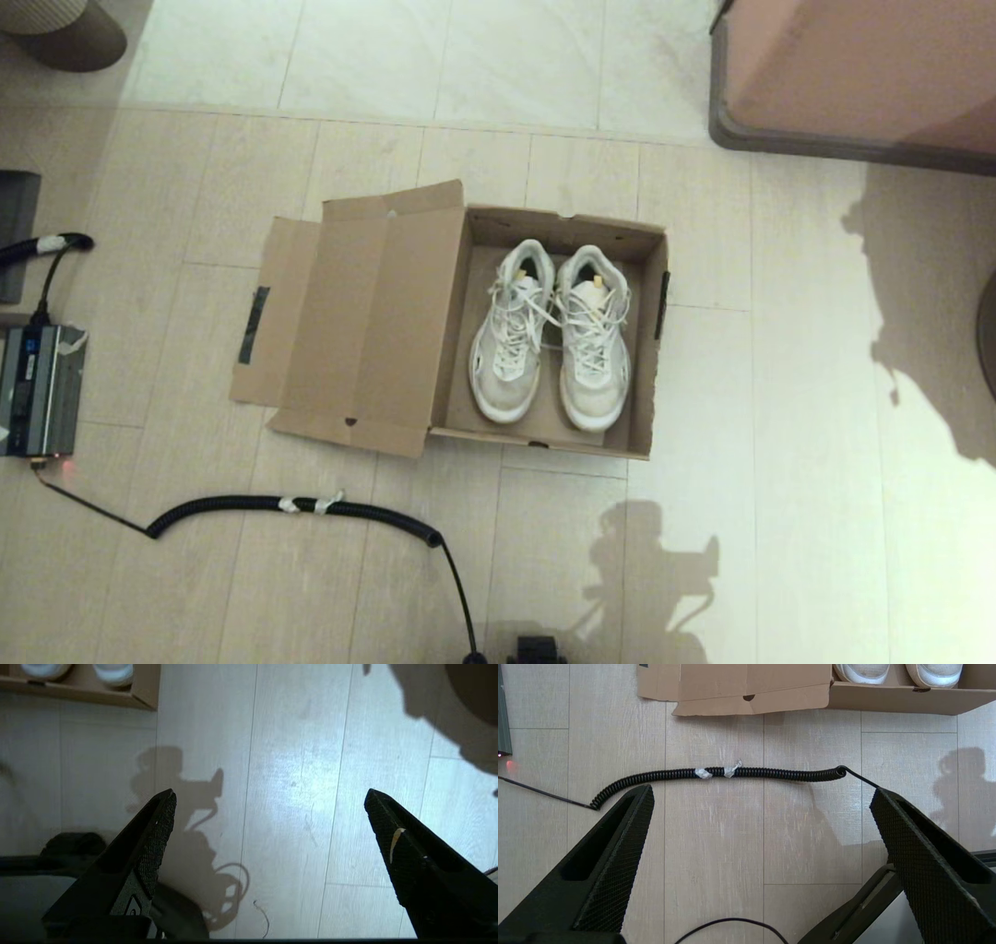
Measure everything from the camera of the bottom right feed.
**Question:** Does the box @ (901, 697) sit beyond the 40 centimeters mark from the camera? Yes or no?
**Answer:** Yes

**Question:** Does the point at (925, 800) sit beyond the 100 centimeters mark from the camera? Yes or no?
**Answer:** No

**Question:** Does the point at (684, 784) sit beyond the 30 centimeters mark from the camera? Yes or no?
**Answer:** Yes

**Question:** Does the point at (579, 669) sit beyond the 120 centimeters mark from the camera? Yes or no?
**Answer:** No

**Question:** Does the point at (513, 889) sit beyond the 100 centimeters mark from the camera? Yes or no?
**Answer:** No

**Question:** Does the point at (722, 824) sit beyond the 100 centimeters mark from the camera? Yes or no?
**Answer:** No

